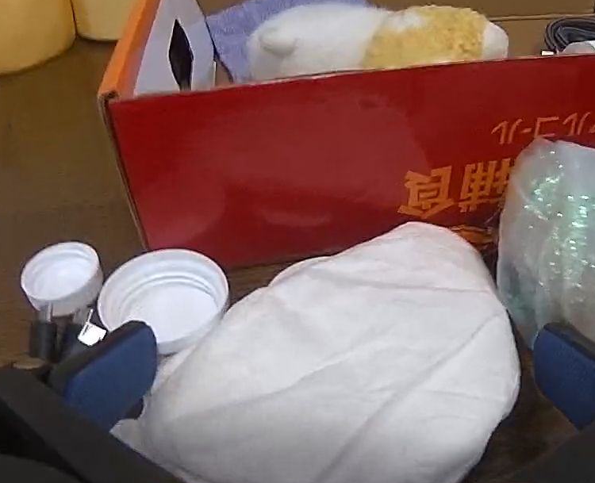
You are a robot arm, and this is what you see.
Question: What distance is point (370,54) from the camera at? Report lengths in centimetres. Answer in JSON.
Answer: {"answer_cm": 22.2}

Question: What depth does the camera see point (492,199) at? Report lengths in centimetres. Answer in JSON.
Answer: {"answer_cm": 19.9}

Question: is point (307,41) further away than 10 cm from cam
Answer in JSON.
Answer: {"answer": true}

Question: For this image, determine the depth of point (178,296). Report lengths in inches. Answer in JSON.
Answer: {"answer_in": 6.9}

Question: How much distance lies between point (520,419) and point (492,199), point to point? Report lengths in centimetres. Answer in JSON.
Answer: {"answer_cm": 8.1}

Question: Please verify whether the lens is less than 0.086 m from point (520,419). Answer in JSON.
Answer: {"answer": false}

